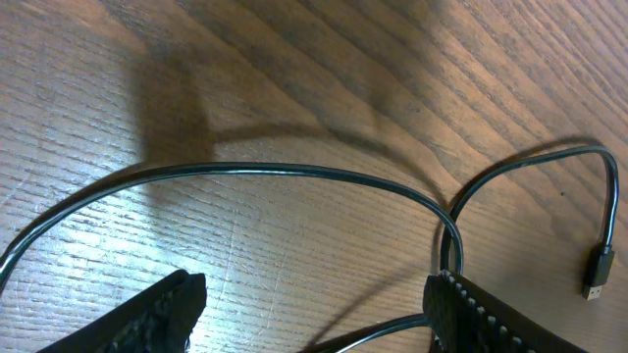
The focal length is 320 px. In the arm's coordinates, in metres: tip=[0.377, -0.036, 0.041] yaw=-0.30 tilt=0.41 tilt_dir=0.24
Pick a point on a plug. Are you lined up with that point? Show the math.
Plug: at (602, 254)
Going straight down, the gripper lands at: (273, 226)
Offset right in the image ≈ 0.234 m
Offset up in the image ≈ -0.049 m
Image right, in the arm's axes = (cos(yaw), sin(yaw)) = (cos(-0.30), sin(-0.30)) = (0.955, -0.296)
Image up, in the arm's axes = (-sin(yaw), cos(yaw)) = (0.296, 0.955)
Move = offset right * image right + offset up * image up = 0.234 * (0.955, -0.296) + (-0.049) * (0.296, 0.955) = (0.209, -0.116) m
New position = tip + move = (0.377, -0.036) + (0.209, -0.116) = (0.586, -0.152) m
Length of the move = sqrt(0.209^2 + (-0.116)^2) = 0.239 m
Lined up (within 0.02 m)? 0.239 >= 0.02, so no
